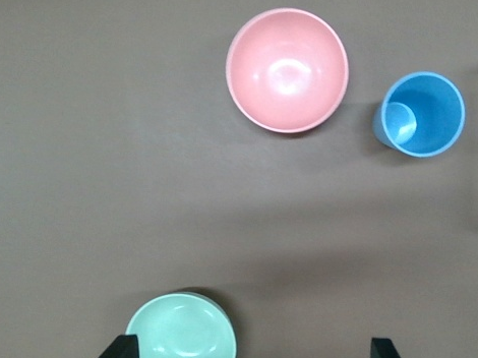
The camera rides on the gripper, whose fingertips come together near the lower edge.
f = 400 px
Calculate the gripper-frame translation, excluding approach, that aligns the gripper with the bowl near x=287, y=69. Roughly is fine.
right: 2 cm and up: 18 cm
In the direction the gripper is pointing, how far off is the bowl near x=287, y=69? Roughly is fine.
approx. 34 cm
